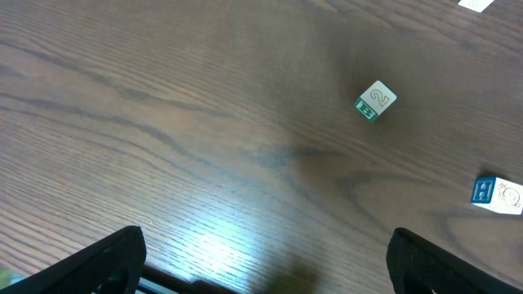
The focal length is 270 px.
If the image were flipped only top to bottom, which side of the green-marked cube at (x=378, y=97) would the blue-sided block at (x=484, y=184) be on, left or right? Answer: Right.
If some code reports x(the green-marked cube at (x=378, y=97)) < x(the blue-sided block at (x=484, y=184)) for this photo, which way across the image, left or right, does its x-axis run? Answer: Right.
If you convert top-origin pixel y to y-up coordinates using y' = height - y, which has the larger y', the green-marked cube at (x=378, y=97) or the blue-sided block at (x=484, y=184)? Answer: The green-marked cube.
